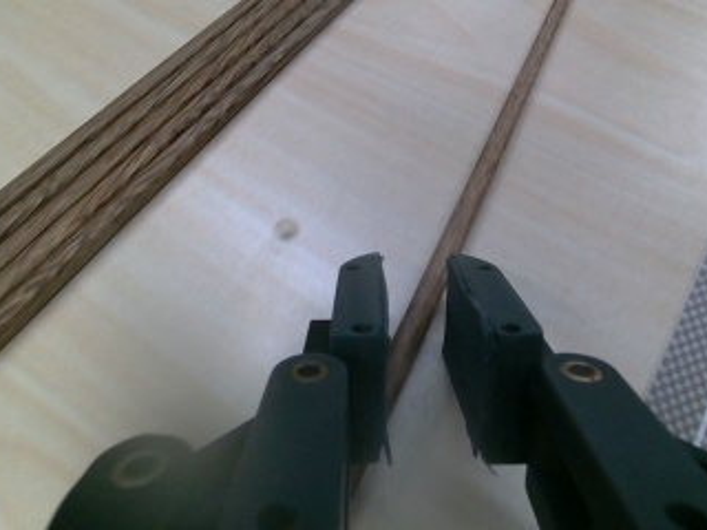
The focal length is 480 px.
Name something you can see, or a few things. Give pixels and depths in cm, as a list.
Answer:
- single chopstick [480,188]: 12.9 cm

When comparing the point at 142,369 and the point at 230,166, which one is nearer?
the point at 142,369

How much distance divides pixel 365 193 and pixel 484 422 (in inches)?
2.91

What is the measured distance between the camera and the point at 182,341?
0.116 metres

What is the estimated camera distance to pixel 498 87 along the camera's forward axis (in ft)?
0.473

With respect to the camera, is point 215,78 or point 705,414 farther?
point 215,78

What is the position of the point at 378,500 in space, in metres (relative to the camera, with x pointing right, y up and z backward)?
(0.005, -0.049, -0.100)

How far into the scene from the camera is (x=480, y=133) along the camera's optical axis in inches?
5.40

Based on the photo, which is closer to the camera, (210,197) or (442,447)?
(442,447)

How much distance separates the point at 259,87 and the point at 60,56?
0.070 metres

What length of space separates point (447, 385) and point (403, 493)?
25 millimetres

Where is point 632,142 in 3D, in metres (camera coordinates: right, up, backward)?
(0.080, 0.035, -0.133)

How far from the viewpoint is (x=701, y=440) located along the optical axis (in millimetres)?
98

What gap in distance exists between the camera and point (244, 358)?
0.114 metres

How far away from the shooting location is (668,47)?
5.82 inches

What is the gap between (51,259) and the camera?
4.87 inches

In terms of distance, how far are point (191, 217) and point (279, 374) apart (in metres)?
0.076

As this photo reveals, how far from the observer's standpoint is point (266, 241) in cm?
12.6
